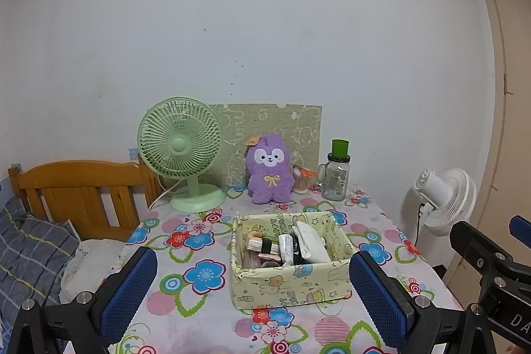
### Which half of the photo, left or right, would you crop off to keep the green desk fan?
Right.

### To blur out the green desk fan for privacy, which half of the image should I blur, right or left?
Left.

